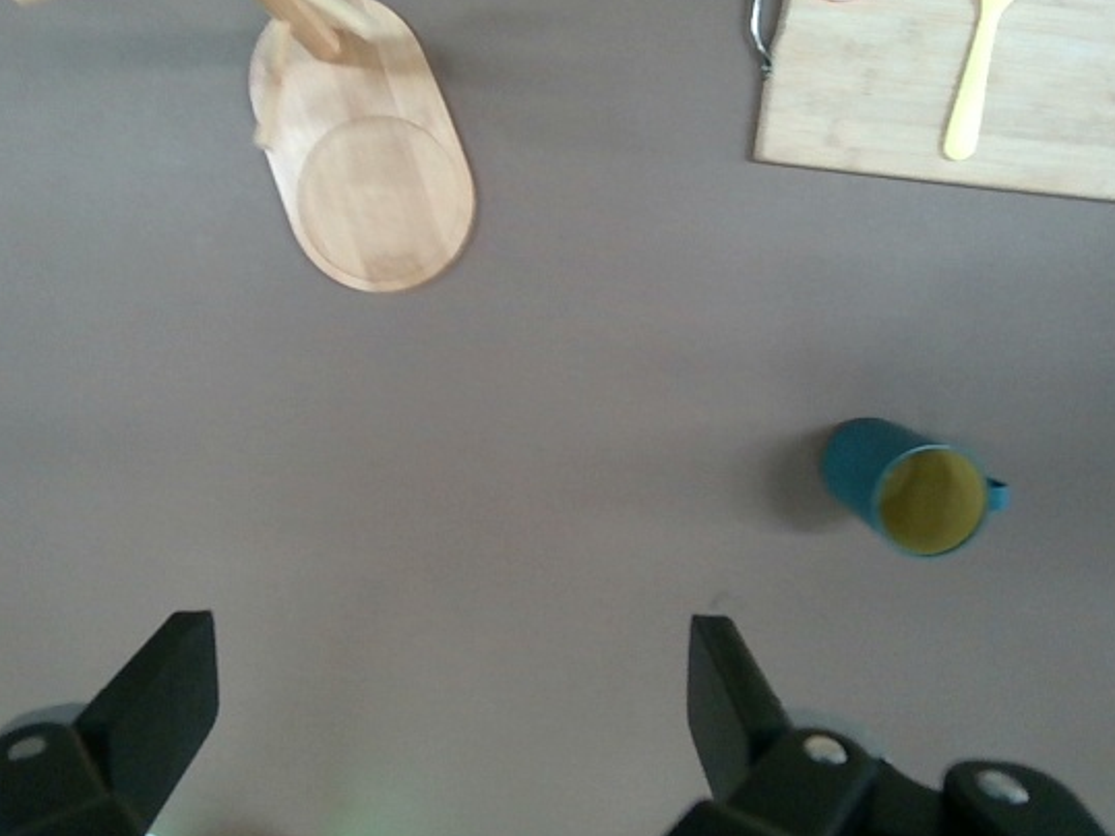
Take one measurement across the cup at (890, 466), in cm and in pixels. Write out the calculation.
Real span ≈ 11.8 cm
Endpoints: (841, 426), (973, 535)
Apparent span = √((973 − 841)² + (535 − 426)²) = 171 px
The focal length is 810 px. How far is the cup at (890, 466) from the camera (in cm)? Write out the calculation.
Distance from the camera = focal length × real span / apparent span = 810 × 11.8 / 171 = 55.9 cm
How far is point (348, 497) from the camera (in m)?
0.638
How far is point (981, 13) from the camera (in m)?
0.571
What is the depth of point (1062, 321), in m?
0.627
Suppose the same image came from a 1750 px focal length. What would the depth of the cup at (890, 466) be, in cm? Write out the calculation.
Distance from the camera = focal length × real span / apparent span = 1750 × 11.8 / 171 = 120.8 cm
